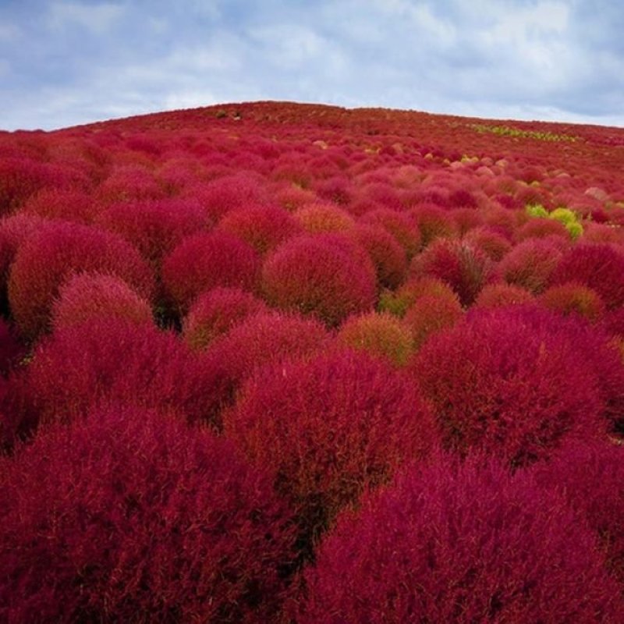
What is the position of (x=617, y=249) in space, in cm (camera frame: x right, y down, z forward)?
(375, -76, 709)

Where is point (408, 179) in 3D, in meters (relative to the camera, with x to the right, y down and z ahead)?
(2.18, -3.01, 13.09)

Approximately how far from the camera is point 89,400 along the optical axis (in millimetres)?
2777

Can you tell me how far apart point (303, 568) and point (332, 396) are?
2.36 ft

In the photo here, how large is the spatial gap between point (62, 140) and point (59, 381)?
9897 millimetres

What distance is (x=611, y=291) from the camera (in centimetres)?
616

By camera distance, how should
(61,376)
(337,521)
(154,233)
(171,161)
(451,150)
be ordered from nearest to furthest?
1. (337,521)
2. (61,376)
3. (154,233)
4. (171,161)
5. (451,150)

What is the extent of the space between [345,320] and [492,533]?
3099mm

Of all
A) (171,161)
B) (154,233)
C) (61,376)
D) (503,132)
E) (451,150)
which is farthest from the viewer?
(503,132)

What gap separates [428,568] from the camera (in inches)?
66.9

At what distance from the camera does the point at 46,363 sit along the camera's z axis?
3.01 m

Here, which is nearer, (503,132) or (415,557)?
(415,557)

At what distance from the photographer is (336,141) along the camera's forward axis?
2183cm

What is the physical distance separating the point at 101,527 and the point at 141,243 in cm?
391

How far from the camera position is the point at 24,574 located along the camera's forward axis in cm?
175

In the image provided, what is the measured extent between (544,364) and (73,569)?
2.60 metres

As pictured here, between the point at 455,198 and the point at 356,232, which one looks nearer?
the point at 356,232

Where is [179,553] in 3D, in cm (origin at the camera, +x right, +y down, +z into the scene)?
(-43, 78, 187)

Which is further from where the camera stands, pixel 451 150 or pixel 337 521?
pixel 451 150

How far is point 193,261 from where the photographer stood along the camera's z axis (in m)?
4.94

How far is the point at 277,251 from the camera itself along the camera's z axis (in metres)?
5.28

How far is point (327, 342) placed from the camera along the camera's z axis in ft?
12.3

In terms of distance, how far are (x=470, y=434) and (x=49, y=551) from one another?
2.25 metres
